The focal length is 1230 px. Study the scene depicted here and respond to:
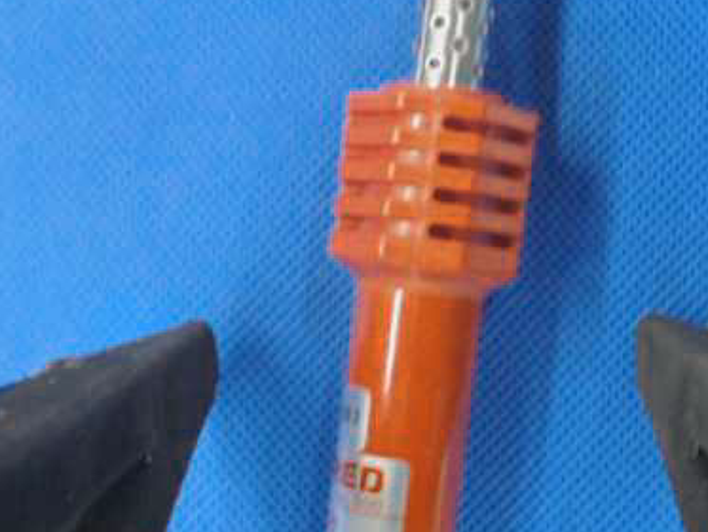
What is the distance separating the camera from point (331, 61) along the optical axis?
162mm

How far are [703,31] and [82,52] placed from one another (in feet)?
0.266

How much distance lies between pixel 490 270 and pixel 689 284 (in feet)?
0.118

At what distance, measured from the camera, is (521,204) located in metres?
0.141

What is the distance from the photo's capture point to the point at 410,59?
16.1 cm

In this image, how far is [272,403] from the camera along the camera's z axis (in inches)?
6.34

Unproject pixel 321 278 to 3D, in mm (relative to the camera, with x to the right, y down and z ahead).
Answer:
(-4, 2, 161)

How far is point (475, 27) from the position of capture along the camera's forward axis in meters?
0.146

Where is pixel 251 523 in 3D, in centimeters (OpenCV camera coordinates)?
(-1.3, 3.4, 16.1)

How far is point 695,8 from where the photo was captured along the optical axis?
15.7 centimetres

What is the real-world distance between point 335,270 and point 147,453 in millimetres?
37

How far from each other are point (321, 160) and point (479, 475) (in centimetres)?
4.6

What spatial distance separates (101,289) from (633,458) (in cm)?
7.3

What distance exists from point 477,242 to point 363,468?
2.8 centimetres

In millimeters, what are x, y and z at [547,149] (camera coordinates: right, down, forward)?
(25, -15, 158)

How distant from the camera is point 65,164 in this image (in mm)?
166

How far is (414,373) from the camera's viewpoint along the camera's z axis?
0.134 meters

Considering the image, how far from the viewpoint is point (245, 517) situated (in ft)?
0.530
